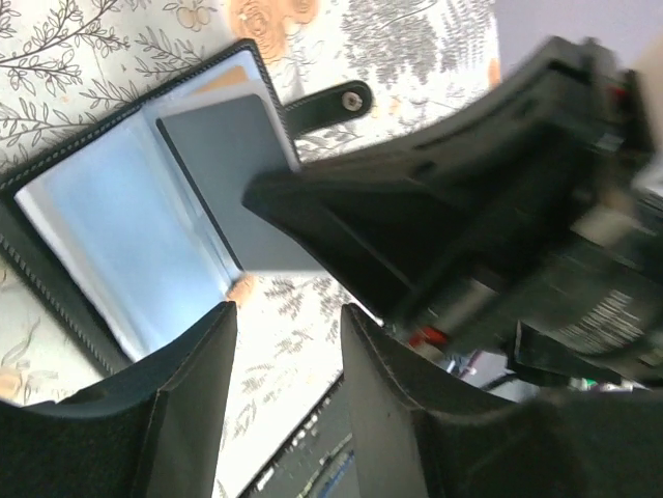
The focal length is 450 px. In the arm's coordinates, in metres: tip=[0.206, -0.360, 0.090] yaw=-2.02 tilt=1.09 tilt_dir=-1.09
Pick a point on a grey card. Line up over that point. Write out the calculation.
Grey card: pixel (221, 137)
Where the gripper would land: (160, 285)
Gap right in the picture ≈ 0.009 m
Gap up in the picture ≈ 0.063 m
Picture right, in the arm's axes = (cos(yaw), sin(yaw)) = (cos(-2.02), sin(-2.02)) = (-0.434, -0.901)
Picture up, in the arm's axes = (-sin(yaw), cos(yaw)) = (0.901, -0.434)
Move = gap right · picture right + gap up · picture up = 0.009 · (-0.434, -0.901) + 0.063 · (0.901, -0.434) = (0.053, -0.035) m
New position = tip + move = (0.206, -0.360) + (0.053, -0.035) = (0.259, -0.395) m
Distance to move = √(0.053² + (-0.035)²) = 0.064 m
Lined up already (within 0.02 m)? 0.064 ≥ 0.02, so no
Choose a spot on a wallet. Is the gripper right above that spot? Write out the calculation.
Wallet: pixel (211, 173)
Where the gripper would land: (160, 285)
Gap right in the picture ≈ 0.015 m
Gap up in the picture ≈ 0.049 m
Picture right, in the arm's axes = (cos(yaw), sin(yaw)) = (cos(-2.02), sin(-2.02)) = (-0.434, -0.901)
Picture up, in the arm's axes = (-sin(yaw), cos(yaw)) = (0.901, -0.434)
Move = gap right · picture right + gap up · picture up = 0.015 · (-0.434, -0.901) + 0.049 · (0.901, -0.434) = (0.038, -0.035) m
New position = tip + move = (0.206, -0.360) + (0.038, -0.035) = (0.244, -0.395) m
Distance to move = √(0.038² + (-0.035)²) = 0.052 m
Lined up (within 0.02 m)? 0.052 ≥ 0.02, so no
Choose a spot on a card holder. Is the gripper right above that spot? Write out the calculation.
Card holder: pixel (337, 104)
Where the gripper would land: (160, 285)
Gap right in the picture ≈ 0.097 m
Gap up in the picture ≈ 0.093 m
Picture right, in the arm's axes = (cos(yaw), sin(yaw)) = (cos(-2.02), sin(-2.02)) = (-0.434, -0.901)
Picture up, in the arm's axes = (-sin(yaw), cos(yaw)) = (0.901, -0.434)
Move = gap right · picture right + gap up · picture up = 0.097 · (-0.434, -0.901) + 0.093 · (0.901, -0.434) = (0.042, -0.128) m
New position = tip + move = (0.206, -0.360) + (0.042, -0.128) = (0.248, -0.488) m
Distance to move = √(0.042² + (-0.128)²) = 0.135 m
Lined up (within 0.02 m)? 0.135 ≥ 0.02, so no
